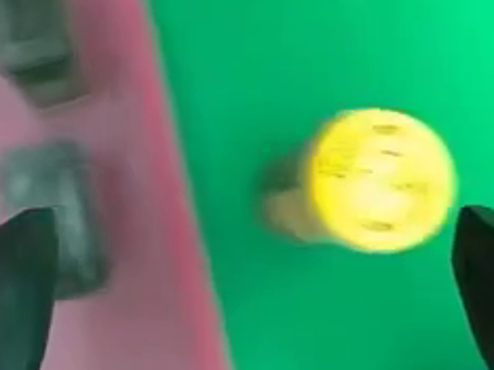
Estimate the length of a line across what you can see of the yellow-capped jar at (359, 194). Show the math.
Actual span ~ 4.9 cm
Edges: (352, 248), (372, 110)
Span in the image = sqrt((372 - 352)**2 + (248 - 110)**2) = 139 px
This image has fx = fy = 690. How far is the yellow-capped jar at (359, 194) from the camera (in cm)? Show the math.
Depth = focal length * actual span / span in the image = 690 * 4.9 / 139 = 24.3 cm
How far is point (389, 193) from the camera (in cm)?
24.0
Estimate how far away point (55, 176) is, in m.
0.25
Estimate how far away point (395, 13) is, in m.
0.37
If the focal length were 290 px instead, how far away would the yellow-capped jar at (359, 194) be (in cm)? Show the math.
Depth = focal length * actual span / span in the image = 290 * 4.9 / 139 = 10.2 cm
